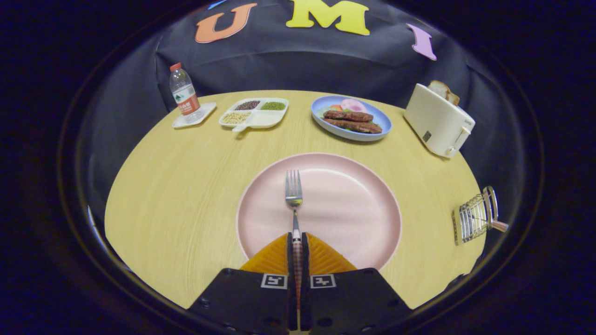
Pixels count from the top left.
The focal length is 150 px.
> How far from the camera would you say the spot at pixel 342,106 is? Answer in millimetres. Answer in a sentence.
The range from the camera to the spot at pixel 342,106 is 378 mm.
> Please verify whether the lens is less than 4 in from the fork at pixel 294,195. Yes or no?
No
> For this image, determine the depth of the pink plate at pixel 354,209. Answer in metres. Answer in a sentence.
The pink plate at pixel 354,209 is at a depth of 0.189 m.
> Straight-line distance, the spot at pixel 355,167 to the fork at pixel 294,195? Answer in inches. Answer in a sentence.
The distance separating the spot at pixel 355,167 and the fork at pixel 294,195 is roughly 4.1 in.
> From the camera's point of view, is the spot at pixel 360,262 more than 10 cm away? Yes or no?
Yes
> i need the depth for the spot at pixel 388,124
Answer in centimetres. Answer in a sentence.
In camera coordinates, the spot at pixel 388,124 has a depth of 32.0 cm.
